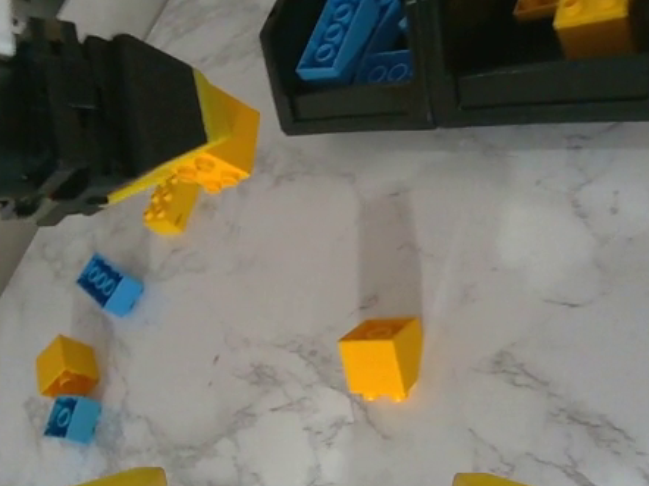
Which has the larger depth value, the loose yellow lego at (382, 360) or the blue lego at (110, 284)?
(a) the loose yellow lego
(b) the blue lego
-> b
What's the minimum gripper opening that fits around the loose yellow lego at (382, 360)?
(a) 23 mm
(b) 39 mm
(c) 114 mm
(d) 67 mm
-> b
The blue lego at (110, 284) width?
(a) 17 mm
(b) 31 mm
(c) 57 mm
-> b
